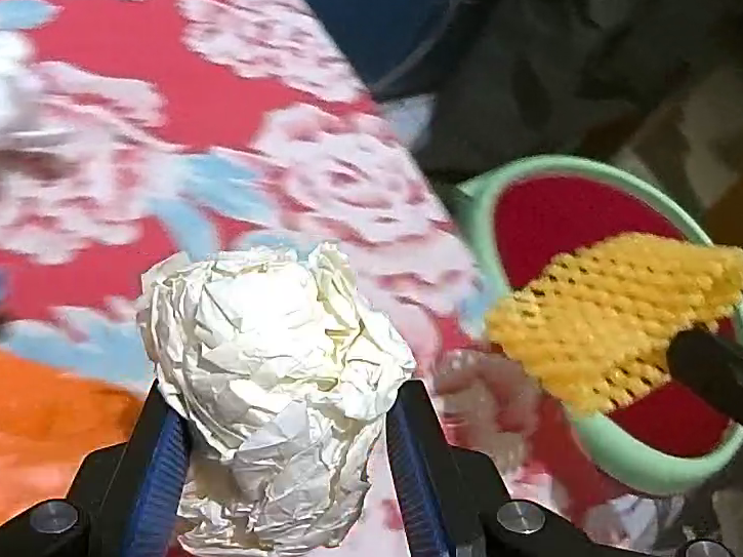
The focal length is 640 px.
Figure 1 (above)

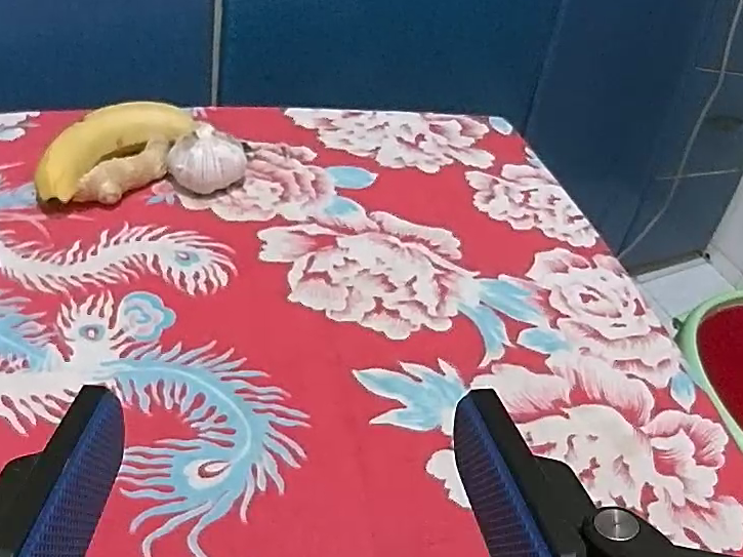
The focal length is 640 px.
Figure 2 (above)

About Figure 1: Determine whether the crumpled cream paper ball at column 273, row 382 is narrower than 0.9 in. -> nope
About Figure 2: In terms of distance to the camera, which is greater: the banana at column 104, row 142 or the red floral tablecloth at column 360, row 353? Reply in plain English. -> Comparing the red floral tablecloth at column 360, row 353 and the banana at column 104, row 142, the more distant object is the banana.
